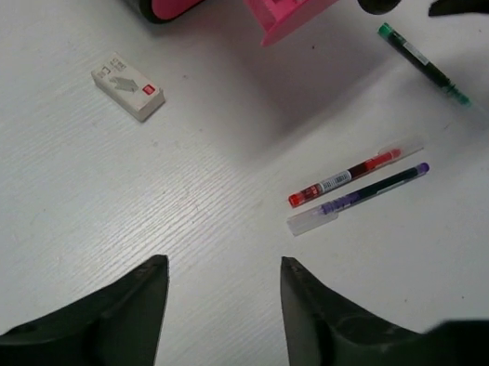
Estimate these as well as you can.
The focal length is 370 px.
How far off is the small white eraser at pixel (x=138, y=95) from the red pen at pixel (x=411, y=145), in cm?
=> 24.9
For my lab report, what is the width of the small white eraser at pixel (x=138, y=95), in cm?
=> 3.1
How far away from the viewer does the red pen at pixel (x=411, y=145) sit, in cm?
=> 33.7
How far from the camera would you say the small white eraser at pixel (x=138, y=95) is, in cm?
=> 30.2
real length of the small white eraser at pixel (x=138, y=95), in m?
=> 0.057
